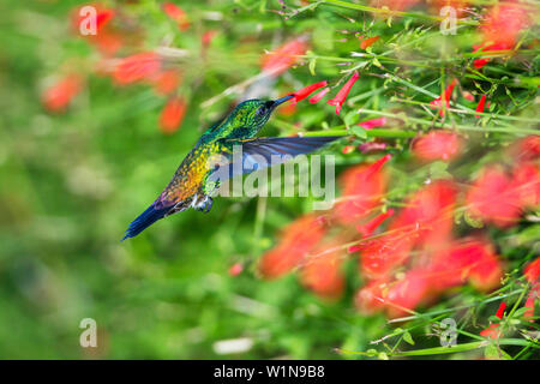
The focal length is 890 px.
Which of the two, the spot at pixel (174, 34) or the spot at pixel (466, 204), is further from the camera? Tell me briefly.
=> The spot at pixel (174, 34) is the more distant one.
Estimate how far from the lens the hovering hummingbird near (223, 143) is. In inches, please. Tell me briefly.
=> About 14.0 inches from the camera.
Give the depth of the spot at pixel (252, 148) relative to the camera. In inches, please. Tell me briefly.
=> 13.5 inches or so.
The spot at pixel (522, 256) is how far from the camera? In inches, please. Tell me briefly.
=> I'd estimate 15.8 inches.
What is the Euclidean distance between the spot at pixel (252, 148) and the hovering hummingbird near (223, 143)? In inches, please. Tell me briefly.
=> Straight line: 0.7 inches.
